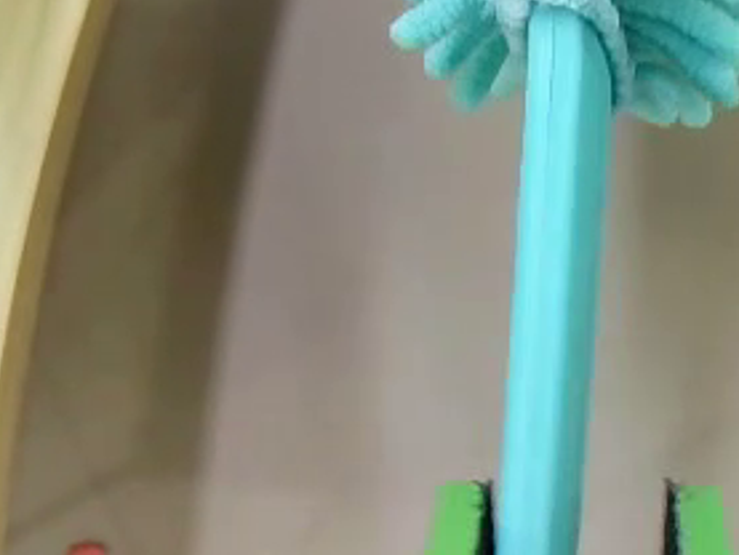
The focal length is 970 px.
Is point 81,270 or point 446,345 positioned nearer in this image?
point 446,345

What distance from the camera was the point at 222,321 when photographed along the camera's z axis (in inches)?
18.80

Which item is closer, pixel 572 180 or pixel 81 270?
pixel 572 180

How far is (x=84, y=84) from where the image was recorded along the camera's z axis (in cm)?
34.9

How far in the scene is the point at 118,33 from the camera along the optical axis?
22.21 inches

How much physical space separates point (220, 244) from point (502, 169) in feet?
0.49

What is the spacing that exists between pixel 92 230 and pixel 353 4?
0.620 ft

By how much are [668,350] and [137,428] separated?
10.33 inches

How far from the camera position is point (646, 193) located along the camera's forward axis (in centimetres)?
41.7

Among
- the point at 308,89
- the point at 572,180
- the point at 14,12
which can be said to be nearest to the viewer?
the point at 572,180

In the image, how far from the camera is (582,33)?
0.13m

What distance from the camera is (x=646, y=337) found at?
400mm

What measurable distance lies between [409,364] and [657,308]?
0.11 metres

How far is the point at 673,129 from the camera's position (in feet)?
1.38

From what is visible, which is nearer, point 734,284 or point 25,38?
point 25,38

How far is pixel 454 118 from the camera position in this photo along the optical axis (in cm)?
46.2

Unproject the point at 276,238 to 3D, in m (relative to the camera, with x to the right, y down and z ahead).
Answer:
(-0.047, -0.019, 0.479)

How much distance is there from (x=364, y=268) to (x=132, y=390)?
0.454 feet

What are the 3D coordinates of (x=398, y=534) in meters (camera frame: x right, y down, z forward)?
(0.011, 0.112, 0.415)

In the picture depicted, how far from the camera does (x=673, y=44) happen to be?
0.15m

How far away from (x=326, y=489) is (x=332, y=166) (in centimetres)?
15.7

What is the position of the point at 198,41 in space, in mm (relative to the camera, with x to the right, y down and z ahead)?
(-100, -132, 537)

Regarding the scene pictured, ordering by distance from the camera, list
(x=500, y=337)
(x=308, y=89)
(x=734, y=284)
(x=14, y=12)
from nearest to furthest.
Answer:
(x=14, y=12) < (x=734, y=284) < (x=500, y=337) < (x=308, y=89)
